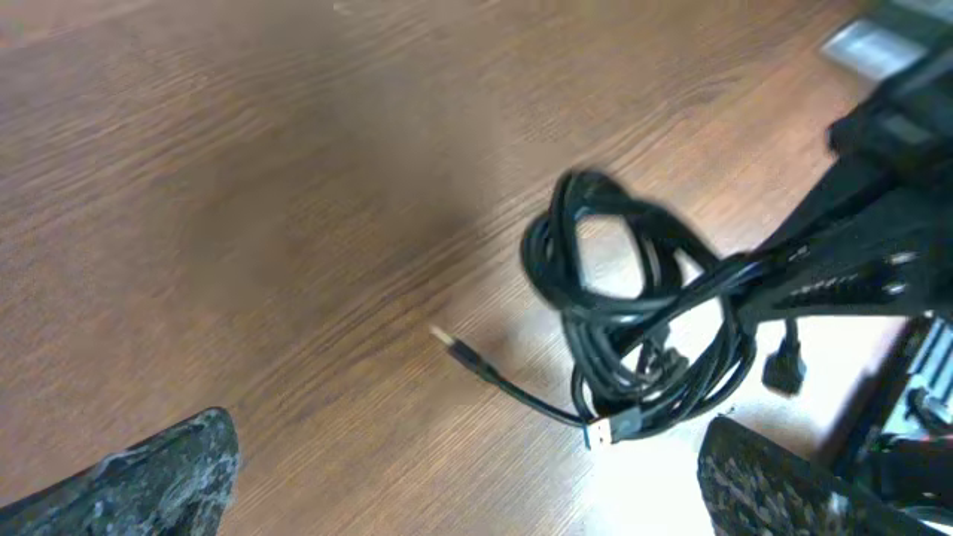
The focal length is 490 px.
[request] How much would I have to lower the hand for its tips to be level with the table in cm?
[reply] 22.4 cm
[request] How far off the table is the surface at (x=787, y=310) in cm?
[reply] 16.3 cm
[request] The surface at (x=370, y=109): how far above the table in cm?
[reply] 0.0 cm
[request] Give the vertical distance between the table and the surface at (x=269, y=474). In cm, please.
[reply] 0.0 cm
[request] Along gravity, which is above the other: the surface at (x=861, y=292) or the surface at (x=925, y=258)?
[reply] the surface at (x=925, y=258)
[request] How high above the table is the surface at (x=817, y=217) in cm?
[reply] 18.6 cm
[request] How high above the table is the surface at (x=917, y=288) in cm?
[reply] 19.5 cm
